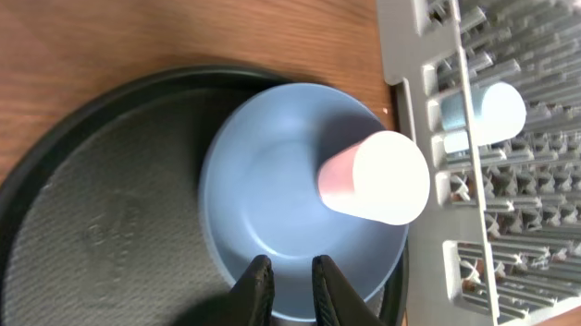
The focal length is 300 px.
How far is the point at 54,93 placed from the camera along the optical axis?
0.755 feet

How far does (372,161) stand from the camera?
23.7 centimetres

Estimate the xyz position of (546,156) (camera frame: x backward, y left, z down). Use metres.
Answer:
(-0.476, -0.413, -0.011)

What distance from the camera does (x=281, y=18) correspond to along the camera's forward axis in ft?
1.070

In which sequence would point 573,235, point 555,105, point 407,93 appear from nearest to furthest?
point 407,93 → point 573,235 → point 555,105

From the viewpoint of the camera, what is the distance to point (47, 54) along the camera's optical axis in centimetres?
23.2

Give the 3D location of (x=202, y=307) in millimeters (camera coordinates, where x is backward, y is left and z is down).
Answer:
(-252, 74, 122)

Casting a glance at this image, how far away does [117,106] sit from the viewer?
0.769 ft

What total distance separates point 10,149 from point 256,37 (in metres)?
0.226

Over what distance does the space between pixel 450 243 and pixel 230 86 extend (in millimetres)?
267

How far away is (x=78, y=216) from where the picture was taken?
0.223 metres

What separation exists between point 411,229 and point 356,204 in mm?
134

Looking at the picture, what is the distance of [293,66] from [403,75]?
0.131m

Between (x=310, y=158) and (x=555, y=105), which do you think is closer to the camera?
(x=310, y=158)

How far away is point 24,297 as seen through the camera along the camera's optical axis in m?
0.205

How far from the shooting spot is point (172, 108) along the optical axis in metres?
0.262

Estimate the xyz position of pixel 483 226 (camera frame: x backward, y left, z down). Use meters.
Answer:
(-0.270, -0.176, 0.058)

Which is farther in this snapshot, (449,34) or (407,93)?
(407,93)

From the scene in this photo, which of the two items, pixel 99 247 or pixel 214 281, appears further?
pixel 214 281

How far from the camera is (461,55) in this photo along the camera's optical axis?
290mm

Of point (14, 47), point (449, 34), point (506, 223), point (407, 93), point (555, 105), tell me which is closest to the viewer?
point (14, 47)

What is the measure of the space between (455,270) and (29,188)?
0.370 meters

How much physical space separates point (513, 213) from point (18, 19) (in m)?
0.580
